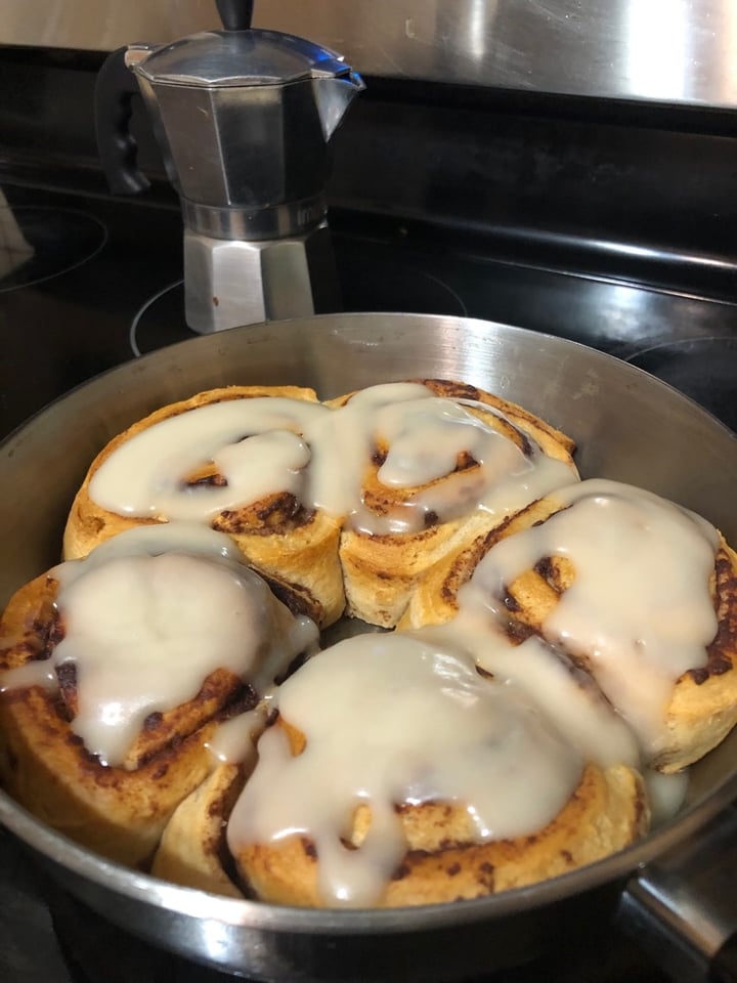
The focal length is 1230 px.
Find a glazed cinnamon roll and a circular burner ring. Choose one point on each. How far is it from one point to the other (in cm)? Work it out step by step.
Glazed cinnamon roll: at (413, 784), depth ~ 30.7 cm
Circular burner ring: at (356, 295), depth ~ 54.1 cm
Gap in the image plane ~ 16.0 cm
Depth gap = 54.1 - 30.7 = 23.4 cm
Distance = sqrt(gap in the image plane**2 + depth gap**2) = sqrt(16.0**2 + 23.4**2) = 28.3 cm
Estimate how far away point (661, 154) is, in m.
0.517
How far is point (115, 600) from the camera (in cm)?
34.4
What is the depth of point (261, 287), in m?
0.486
